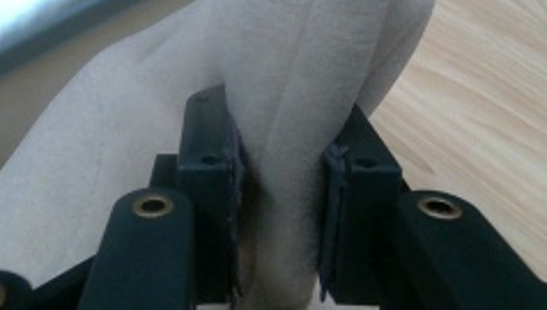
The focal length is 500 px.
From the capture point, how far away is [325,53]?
0.264 feet

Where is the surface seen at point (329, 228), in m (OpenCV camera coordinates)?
(0.009, 0.012, 0.084)

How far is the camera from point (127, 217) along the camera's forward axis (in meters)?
0.067

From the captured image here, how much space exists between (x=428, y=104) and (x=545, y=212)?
8.1 cm

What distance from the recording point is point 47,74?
8.34 inches

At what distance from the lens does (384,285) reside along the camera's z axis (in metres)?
0.079

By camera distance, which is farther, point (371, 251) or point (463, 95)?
point (463, 95)

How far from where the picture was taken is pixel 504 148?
293 mm

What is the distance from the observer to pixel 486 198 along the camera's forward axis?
273mm

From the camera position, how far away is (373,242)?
8.0 cm

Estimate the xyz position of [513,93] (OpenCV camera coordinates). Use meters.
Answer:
(0.144, -0.038, 0.317)

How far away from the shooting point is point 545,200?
0.906 feet

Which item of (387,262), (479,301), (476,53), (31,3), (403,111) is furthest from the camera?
(476,53)

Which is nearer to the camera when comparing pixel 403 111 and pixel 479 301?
pixel 479 301

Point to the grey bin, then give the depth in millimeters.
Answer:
(76, 49), 214 millimeters

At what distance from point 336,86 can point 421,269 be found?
31mm

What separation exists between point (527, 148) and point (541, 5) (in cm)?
13.3

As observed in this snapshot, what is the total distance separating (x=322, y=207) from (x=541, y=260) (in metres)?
0.210

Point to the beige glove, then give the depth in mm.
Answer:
[318,5], 79 mm
